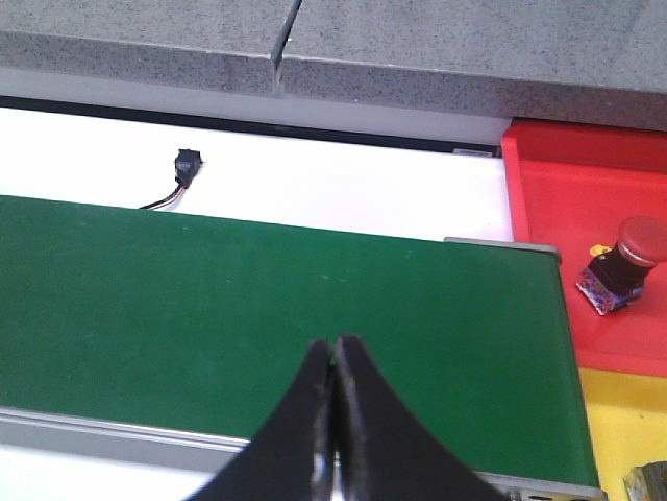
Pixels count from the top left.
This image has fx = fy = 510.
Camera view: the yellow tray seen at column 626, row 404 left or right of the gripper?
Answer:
right
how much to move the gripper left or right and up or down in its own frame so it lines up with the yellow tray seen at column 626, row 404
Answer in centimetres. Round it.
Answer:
20 centimetres to the right, then 16 centimetres down
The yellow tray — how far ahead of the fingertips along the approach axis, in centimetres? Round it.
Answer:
19 centimetres
